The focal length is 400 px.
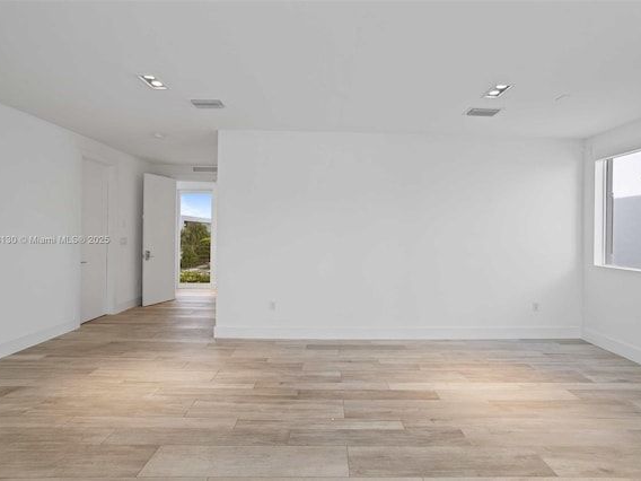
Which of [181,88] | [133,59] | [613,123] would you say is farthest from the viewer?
[613,123]

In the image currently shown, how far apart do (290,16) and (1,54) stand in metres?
2.12

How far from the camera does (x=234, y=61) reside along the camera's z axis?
2.86 metres

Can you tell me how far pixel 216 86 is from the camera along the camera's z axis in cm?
335

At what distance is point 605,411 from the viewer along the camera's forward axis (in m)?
2.88

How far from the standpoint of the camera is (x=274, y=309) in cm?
492

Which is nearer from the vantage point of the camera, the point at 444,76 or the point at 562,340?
the point at 444,76

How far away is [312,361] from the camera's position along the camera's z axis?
4.01 m

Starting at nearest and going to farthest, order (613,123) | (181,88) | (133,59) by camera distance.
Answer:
1. (133,59)
2. (181,88)
3. (613,123)

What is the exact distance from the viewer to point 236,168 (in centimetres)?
489

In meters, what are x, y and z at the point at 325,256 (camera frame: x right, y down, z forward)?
(0.07, 0.20, 4.94)

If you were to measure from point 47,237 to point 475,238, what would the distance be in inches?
202

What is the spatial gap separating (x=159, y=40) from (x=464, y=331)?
4.42 metres

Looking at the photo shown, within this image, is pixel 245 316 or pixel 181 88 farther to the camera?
pixel 245 316

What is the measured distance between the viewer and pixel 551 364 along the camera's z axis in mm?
3961

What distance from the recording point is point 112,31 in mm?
2447

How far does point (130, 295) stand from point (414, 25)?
633 centimetres

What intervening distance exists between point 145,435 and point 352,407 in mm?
1418

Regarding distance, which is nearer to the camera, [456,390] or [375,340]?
[456,390]

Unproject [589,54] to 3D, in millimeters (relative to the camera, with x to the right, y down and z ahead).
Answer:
(1805, -1244, 2634)

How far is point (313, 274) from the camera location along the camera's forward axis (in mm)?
4939

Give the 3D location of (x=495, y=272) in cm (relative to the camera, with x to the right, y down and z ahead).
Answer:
(222, 41, 498)

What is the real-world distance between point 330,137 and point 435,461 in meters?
3.70
